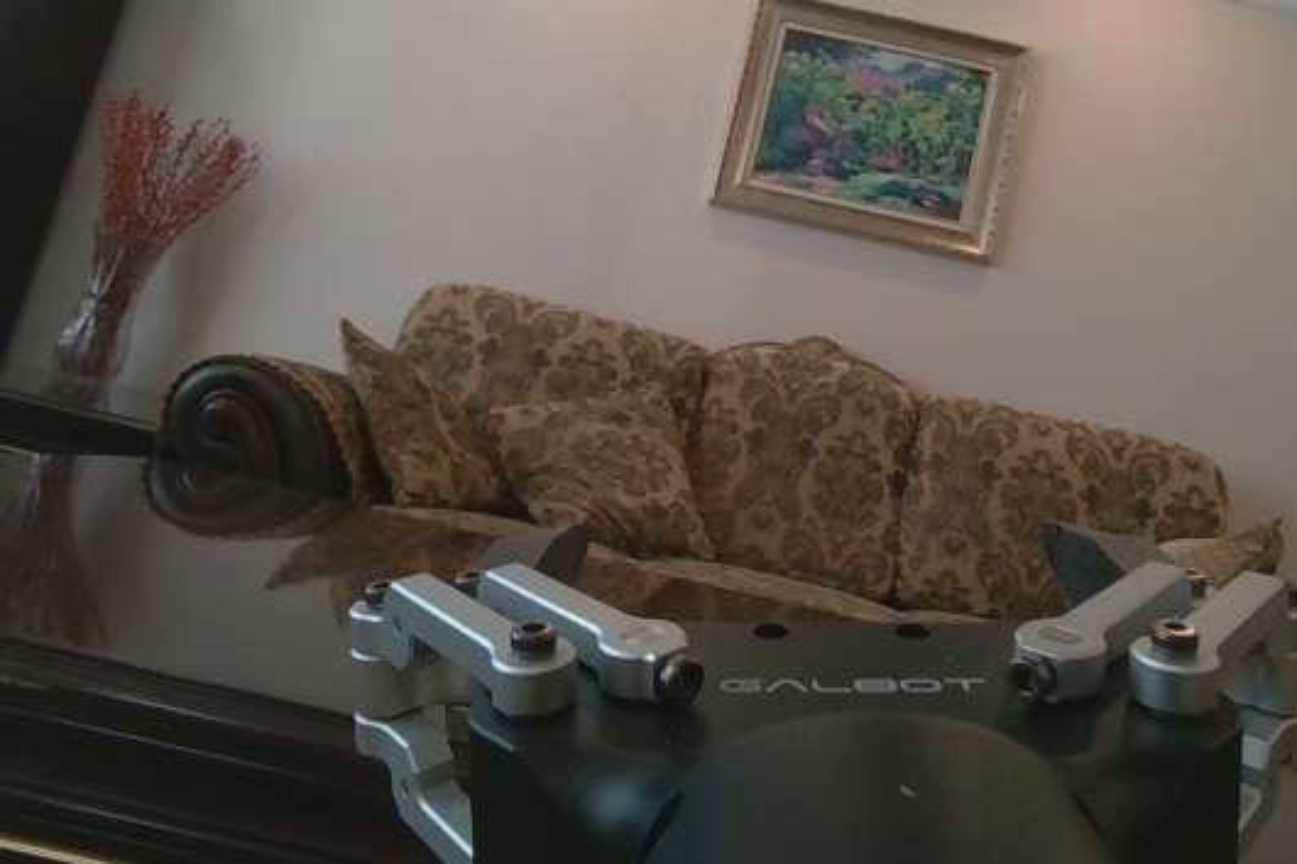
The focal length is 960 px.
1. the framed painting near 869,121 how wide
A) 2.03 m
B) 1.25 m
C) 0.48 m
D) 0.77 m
D
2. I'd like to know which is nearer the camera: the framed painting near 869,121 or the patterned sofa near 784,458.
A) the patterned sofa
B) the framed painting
A
